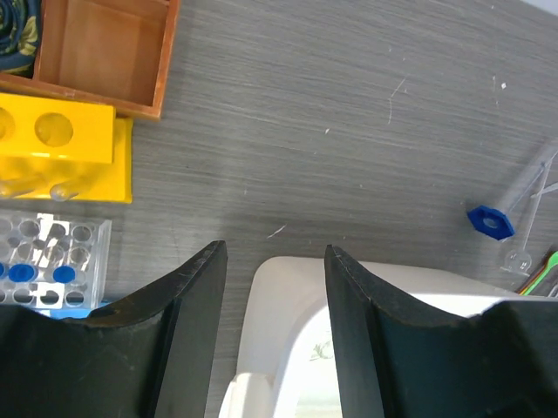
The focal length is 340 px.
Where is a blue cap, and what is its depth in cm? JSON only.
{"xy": [489, 221], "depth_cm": 43.5}
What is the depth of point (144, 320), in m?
0.064
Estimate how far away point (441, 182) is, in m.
0.433
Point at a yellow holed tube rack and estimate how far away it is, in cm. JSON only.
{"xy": [99, 144], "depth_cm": 22.6}
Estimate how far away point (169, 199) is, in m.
0.334
